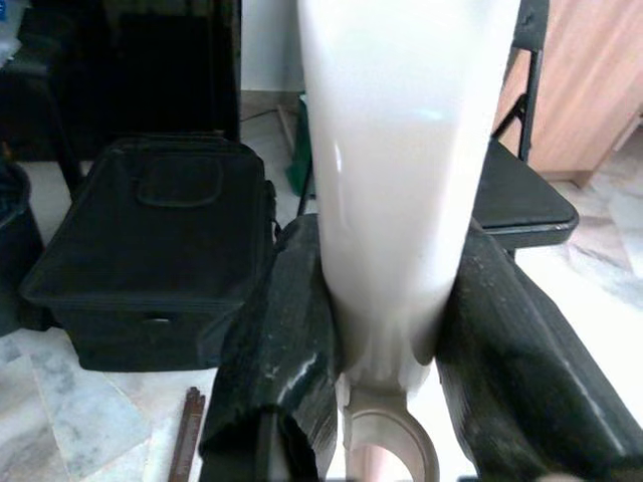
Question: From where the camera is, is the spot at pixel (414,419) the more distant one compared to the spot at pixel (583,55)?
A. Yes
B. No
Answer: B

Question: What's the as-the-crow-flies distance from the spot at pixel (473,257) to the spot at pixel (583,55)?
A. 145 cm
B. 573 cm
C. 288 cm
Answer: A

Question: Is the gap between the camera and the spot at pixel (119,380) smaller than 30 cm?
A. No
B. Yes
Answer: A

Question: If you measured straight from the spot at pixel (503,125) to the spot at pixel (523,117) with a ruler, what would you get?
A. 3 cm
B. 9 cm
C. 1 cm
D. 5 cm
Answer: D

